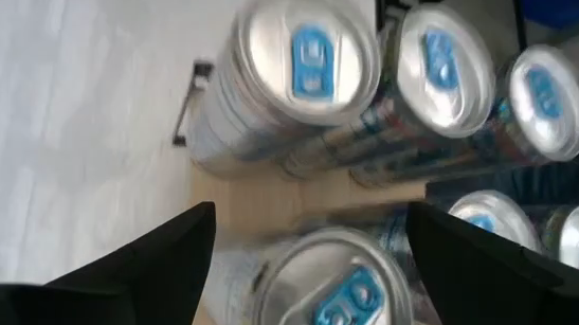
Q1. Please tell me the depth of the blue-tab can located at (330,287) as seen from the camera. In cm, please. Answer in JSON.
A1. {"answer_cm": 10.2}

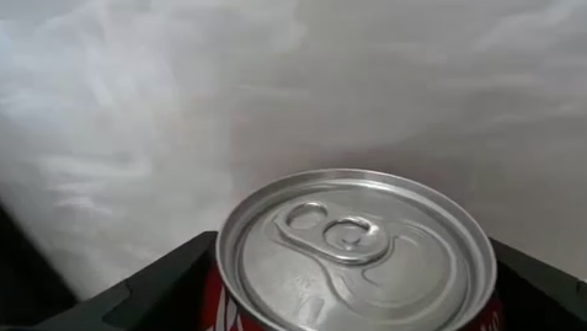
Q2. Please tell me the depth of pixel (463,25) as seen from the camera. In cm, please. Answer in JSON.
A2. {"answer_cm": 9.1}

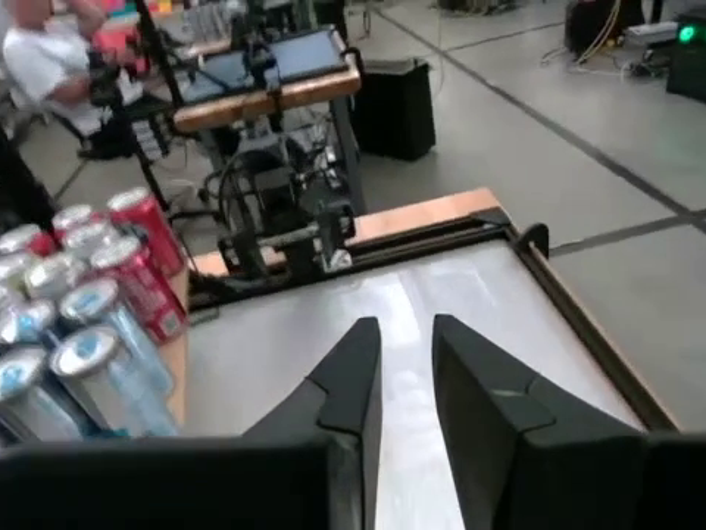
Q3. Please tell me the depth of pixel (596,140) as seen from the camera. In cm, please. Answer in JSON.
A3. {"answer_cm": 275.1}

